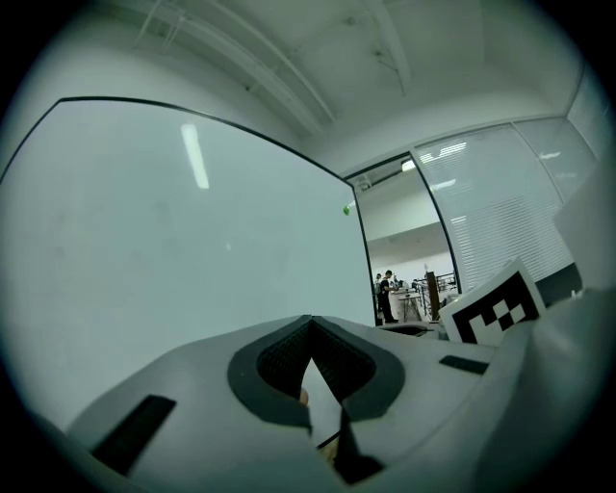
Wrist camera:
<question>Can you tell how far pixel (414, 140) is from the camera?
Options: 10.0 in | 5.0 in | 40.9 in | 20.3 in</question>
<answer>40.9 in</answer>
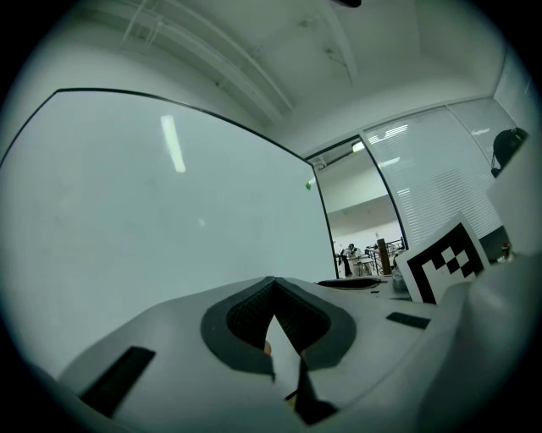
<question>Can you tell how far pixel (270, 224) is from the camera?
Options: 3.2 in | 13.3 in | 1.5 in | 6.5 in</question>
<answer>13.3 in</answer>
